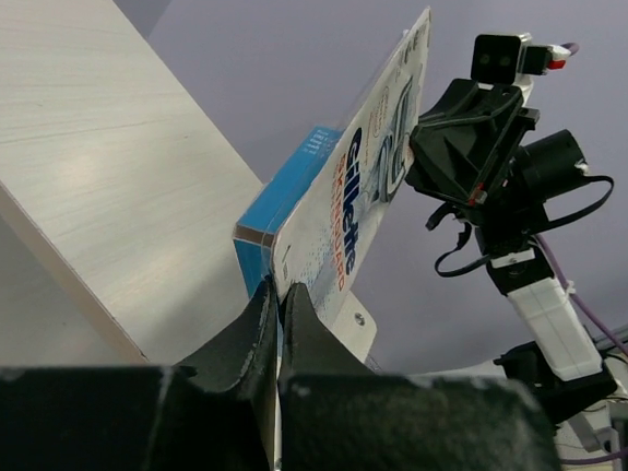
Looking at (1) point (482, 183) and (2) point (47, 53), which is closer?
(2) point (47, 53)

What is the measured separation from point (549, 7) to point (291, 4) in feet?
1.418

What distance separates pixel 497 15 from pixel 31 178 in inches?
29.21

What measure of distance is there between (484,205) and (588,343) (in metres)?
0.240

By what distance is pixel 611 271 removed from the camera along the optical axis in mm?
787

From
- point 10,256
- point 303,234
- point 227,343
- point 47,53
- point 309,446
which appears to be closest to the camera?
point 309,446

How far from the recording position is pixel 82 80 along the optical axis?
0.277m

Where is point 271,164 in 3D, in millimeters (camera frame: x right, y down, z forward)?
(-91, -150, 911)

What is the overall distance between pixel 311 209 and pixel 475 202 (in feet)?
0.775

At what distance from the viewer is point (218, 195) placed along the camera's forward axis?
316mm

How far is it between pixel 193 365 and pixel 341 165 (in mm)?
114

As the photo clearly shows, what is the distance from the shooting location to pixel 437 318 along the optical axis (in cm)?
91.9

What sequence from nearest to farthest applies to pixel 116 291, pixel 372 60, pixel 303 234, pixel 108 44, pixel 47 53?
1. pixel 303 234
2. pixel 116 291
3. pixel 47 53
4. pixel 108 44
5. pixel 372 60

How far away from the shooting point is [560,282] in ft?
1.696

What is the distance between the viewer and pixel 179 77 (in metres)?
0.905

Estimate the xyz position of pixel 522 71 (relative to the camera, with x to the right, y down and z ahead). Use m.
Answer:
(0.180, -0.141, 0.373)

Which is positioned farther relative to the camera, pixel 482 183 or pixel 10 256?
pixel 10 256

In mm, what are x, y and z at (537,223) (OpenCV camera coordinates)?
(223, -12, 432)

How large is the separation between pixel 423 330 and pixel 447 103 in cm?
67.2

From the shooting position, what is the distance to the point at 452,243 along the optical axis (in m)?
0.853

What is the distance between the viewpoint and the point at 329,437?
3.0cm

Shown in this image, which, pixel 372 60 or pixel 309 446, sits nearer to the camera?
pixel 309 446

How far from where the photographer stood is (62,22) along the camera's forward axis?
0.296 metres
